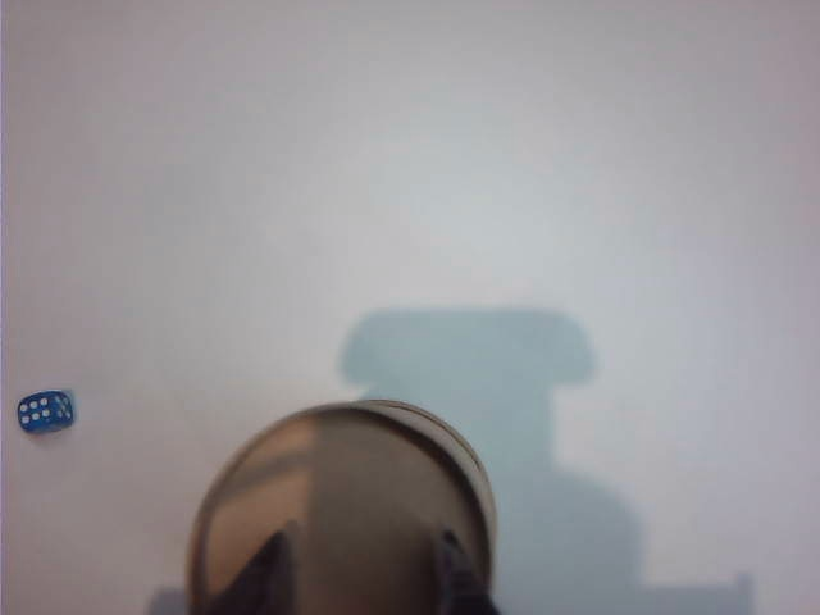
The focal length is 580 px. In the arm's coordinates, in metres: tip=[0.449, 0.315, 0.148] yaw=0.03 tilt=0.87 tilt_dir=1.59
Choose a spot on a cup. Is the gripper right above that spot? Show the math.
Cup: pixel (372, 513)
Going straight down, the gripper lands at: (366, 530)
Offset right in the picture ≈ 0.001 m
Offset up in the picture ≈ 0.003 m
Picture right, in the arm's axes = (cos(yaw), sin(yaw)) = (cos(0.03), sin(0.03)) = (1.000, 0.030)
Picture up, in the arm's axes = (-sin(yaw), cos(yaw)) = (-0.030, 1.000)
Move = offset right × picture right + offset up × picture up = 0.001 × (1.000, 0.030) + 0.003 × (-0.030, 1.000) = (0.001, 0.003) m
Goal = tip + move = (0.449, 0.315) + (0.001, 0.003) = (0.450, 0.318) m
Distance to move = √(0.001² + 0.003²) = 0.003 m
Lined up (within 0.02 m)? 0.003 < 0.02, so yes
